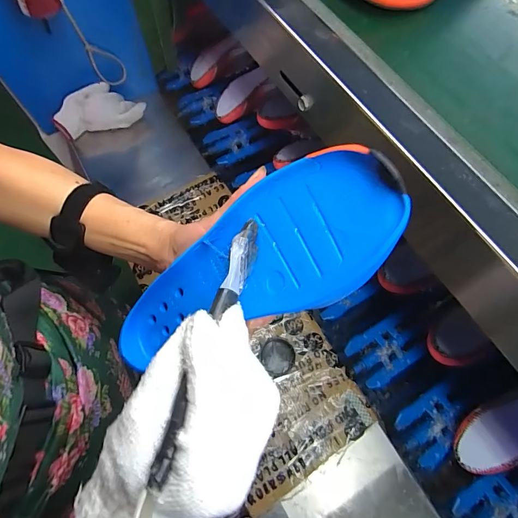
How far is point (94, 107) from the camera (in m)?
0.707
